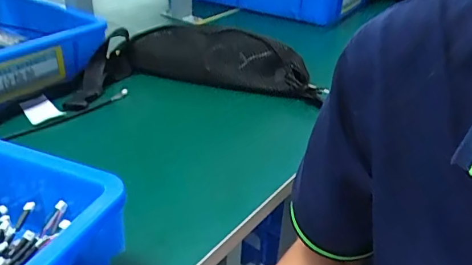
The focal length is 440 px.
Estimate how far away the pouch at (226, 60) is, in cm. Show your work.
Endpoints: (130, 53), (322, 89)
Real span ≈ 28.5 cm
Apparent span = sqrt((322 - 130)^2 + (89 - 53)^2) = 195 px
Depth = focal length * real span / apparent span = 440 * 28.5 / 195 = 64.3 cm
